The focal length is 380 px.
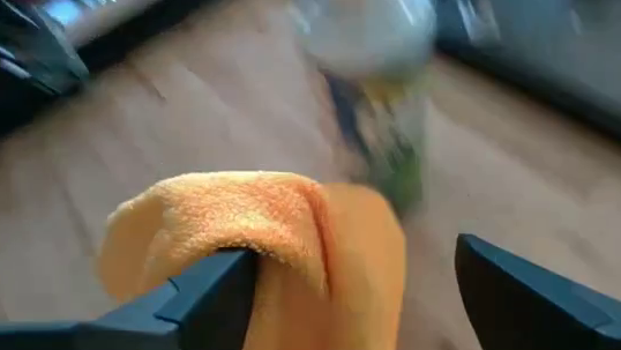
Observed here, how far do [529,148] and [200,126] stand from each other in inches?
12.05

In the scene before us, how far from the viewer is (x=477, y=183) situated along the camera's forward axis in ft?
0.934

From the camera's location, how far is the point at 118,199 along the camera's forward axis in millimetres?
361

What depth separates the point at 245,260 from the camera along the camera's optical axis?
9.1cm

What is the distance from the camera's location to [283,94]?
0.387 metres

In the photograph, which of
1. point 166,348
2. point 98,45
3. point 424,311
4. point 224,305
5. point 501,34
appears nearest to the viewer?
point 166,348

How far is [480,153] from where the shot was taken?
298 millimetres

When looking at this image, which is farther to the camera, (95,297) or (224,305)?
(95,297)

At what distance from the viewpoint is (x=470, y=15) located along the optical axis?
1.229 ft

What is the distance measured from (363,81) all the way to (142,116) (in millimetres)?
326

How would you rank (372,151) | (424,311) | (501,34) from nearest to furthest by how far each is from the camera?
1. (372,151)
2. (424,311)
3. (501,34)

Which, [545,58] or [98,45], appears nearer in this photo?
[545,58]

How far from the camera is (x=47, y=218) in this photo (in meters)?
0.368

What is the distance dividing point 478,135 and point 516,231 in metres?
0.090

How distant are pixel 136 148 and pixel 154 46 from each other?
6.56 inches

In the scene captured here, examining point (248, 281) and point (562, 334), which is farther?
point (248, 281)

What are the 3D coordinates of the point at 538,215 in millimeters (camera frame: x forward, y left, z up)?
(260, -166, -29)

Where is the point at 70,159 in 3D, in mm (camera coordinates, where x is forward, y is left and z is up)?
(406, 253, 15)

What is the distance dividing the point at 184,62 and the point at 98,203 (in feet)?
0.629

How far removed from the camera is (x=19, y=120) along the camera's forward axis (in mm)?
452

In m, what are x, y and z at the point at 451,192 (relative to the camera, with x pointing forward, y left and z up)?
(0.285, -0.111, -0.014)

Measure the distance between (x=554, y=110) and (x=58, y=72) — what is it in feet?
1.731

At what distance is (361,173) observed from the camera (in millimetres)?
232
